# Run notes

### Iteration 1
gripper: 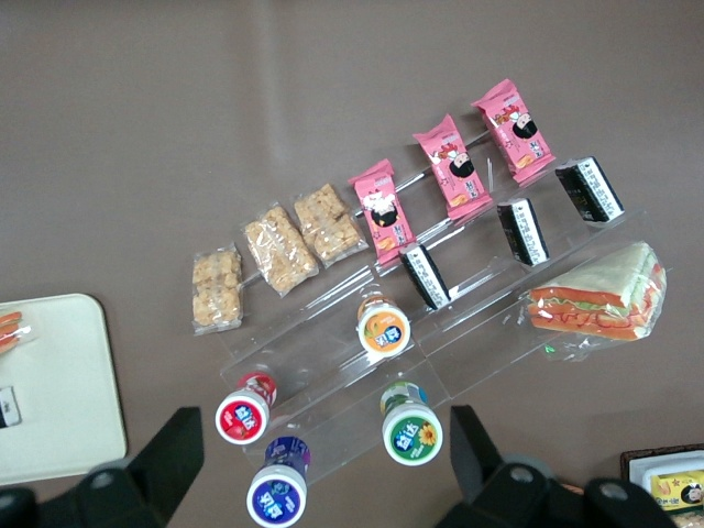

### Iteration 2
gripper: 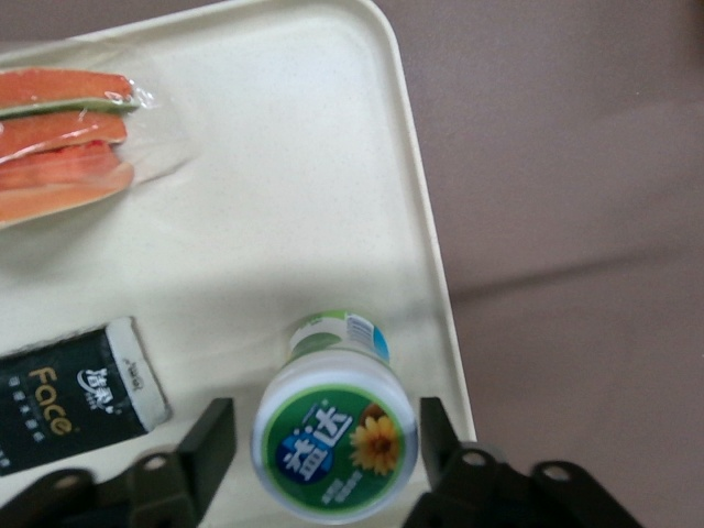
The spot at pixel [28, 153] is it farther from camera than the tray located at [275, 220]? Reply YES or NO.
NO.
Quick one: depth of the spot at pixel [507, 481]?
Approx. 9.8 cm.
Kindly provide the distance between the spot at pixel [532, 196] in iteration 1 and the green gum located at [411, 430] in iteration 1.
Approx. 38.5 cm.
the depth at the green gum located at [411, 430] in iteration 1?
Approx. 39.0 cm.
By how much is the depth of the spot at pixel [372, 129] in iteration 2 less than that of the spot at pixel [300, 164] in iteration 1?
40.0 cm.
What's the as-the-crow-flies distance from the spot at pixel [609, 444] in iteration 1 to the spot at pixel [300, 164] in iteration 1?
Approx. 62.0 cm.
